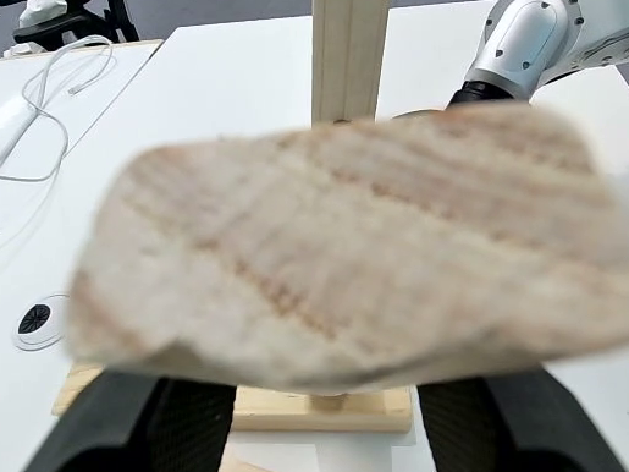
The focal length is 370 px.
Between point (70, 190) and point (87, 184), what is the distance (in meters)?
0.020

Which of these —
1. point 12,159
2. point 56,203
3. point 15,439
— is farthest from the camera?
point 12,159

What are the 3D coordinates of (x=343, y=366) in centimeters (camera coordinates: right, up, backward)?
(0.4, -1.8, -5.0)

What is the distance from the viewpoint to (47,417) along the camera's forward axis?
266mm

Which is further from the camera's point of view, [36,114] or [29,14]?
[29,14]

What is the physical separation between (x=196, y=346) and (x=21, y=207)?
51.4cm

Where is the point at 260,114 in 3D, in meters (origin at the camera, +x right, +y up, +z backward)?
(-0.070, 0.159, -0.502)

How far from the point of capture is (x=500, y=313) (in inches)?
1.82

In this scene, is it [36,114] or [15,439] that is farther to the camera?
[36,114]

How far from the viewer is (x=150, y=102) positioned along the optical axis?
1.858ft

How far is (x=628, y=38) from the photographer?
0.255m

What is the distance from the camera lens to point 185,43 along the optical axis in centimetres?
69.4

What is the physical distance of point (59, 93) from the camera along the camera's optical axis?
635mm

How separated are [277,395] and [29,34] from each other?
4.987 feet

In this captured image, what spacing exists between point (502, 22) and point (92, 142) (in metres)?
0.497

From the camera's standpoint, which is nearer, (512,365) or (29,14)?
(512,365)

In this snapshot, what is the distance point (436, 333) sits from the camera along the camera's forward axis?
49 millimetres

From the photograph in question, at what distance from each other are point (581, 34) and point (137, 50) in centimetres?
70.3

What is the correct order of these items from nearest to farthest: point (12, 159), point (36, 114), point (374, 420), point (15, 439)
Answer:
point (374, 420) < point (15, 439) < point (12, 159) < point (36, 114)

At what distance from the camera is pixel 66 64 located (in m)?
0.715

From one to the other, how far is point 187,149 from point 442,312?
52mm

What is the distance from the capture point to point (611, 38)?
0.251 metres

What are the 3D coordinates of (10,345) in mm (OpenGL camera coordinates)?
(-258, -93, -314)
